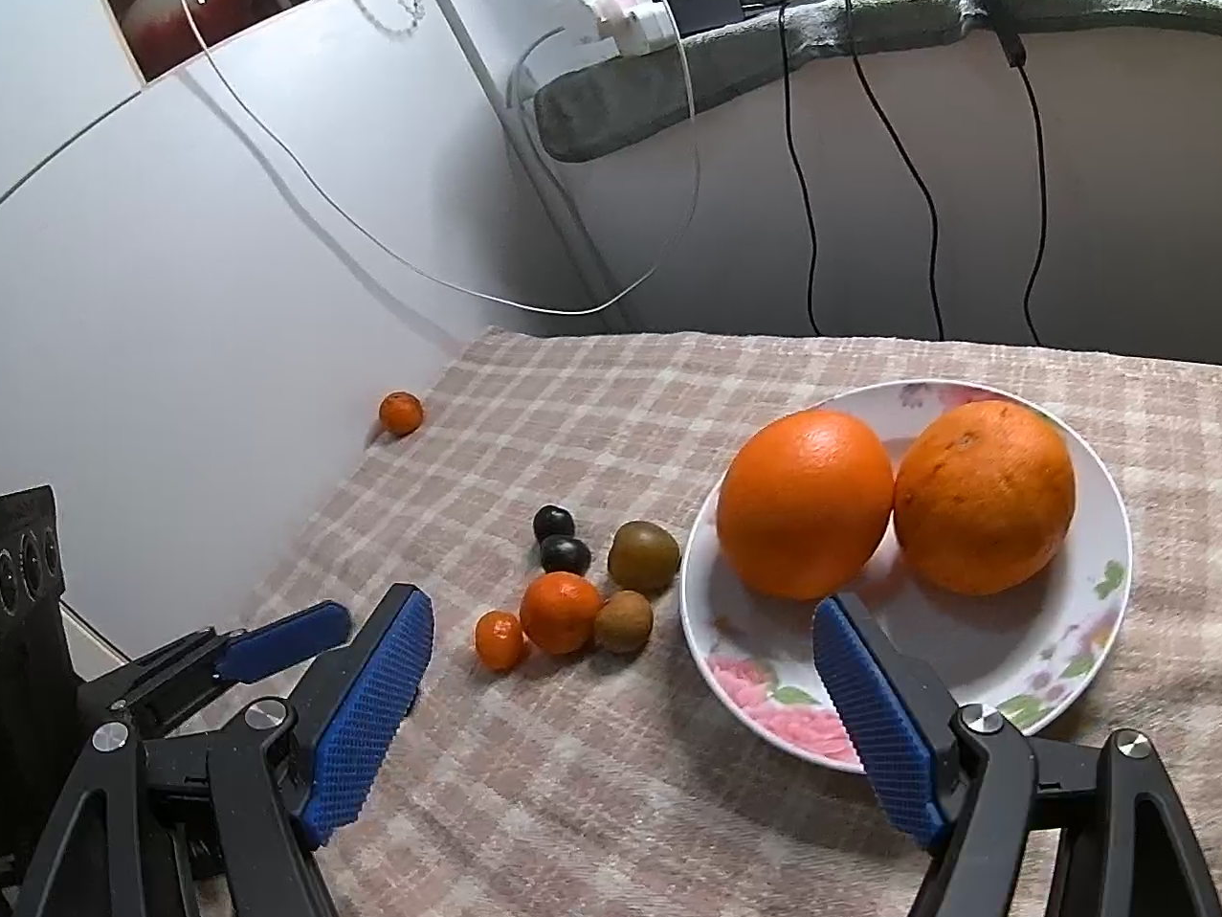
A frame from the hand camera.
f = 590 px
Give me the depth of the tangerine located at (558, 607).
24.7 centimeters.
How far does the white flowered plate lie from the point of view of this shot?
15.9 centimeters.
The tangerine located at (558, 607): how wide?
3.4 centimeters.
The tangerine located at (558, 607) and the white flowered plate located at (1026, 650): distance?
18.9 centimeters.
